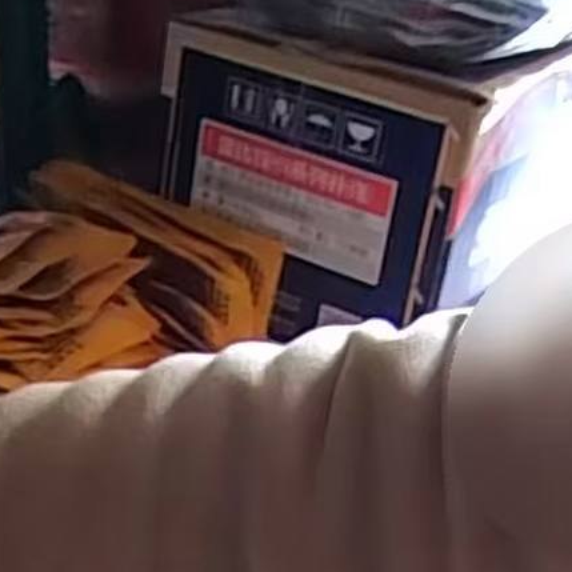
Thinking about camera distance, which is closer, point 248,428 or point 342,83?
point 248,428

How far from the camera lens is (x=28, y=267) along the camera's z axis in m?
0.55

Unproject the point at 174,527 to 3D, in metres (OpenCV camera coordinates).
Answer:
(-0.032, 0.070, 0.310)

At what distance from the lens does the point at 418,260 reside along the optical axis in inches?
22.64

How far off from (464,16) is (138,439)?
1.046 ft

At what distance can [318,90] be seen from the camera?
1.882ft

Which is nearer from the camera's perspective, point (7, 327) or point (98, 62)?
point (7, 327)

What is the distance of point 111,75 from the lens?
3.004 feet

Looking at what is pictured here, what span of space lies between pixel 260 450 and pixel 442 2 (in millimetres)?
323

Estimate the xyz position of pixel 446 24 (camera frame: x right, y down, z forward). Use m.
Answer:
(0.081, -0.133, 0.542)

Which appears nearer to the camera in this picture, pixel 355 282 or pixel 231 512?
pixel 231 512

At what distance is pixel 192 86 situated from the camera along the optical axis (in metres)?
0.61

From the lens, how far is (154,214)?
2.052 ft

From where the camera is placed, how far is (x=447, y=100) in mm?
541

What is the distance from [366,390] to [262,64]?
318mm

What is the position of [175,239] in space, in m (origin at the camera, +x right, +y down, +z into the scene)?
(-0.063, -0.027, 0.607)

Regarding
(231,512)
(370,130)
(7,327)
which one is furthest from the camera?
(370,130)

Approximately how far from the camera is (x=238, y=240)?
2.051 ft

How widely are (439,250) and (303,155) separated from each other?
91 mm

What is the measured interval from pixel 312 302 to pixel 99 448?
1.026ft

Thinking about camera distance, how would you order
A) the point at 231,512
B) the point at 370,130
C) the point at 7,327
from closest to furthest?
the point at 231,512
the point at 7,327
the point at 370,130

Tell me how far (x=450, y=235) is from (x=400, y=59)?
96 mm

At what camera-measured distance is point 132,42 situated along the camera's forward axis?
892mm
